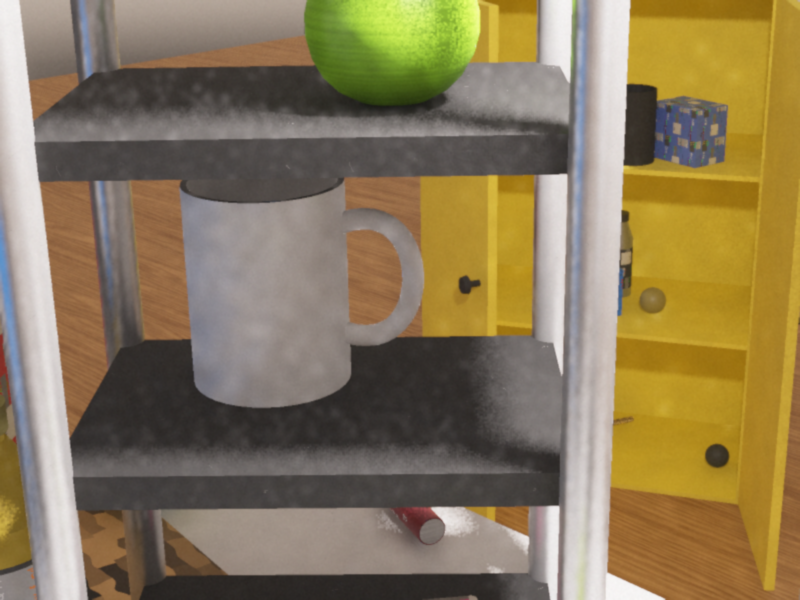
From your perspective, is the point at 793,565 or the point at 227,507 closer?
the point at 227,507

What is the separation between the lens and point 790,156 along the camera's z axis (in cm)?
173.6

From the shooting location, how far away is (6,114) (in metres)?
0.490

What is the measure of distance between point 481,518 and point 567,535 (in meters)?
0.283

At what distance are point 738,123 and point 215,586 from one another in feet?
5.452

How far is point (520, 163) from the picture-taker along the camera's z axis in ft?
1.649

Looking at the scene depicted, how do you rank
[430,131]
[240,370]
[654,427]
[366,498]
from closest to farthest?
[430,131]
[366,498]
[240,370]
[654,427]

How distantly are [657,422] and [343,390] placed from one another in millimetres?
1833

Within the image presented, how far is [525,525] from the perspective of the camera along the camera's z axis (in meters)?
2.069

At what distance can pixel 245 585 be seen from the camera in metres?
0.732

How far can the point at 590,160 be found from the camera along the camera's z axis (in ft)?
1.613

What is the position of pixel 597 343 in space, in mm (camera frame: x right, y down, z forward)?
(76, 17, 516)

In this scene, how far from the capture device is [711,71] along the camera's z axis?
85.75 inches

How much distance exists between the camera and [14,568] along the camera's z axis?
1.963ft

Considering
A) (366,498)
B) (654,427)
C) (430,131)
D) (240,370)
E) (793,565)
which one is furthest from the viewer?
(654,427)

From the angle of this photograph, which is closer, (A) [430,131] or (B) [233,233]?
(A) [430,131]

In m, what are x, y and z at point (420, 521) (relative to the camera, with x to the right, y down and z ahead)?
(0.012, 0.132, 0.794)

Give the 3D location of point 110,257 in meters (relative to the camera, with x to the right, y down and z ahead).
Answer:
(-0.145, -0.021, 0.668)

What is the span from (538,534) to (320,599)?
12.2 centimetres

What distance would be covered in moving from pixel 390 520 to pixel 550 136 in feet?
1.276

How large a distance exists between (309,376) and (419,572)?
206mm

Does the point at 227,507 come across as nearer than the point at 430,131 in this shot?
No

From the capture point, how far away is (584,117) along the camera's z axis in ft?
1.599
